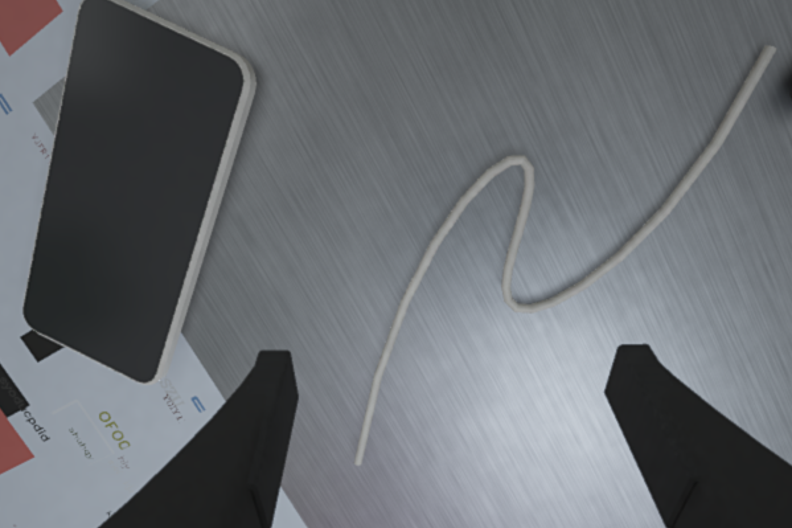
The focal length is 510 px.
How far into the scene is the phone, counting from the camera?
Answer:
21.3 cm, roughly.
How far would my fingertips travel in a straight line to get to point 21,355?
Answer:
About 25.6 cm from point 21,355.
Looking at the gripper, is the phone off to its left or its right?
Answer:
My answer: left.
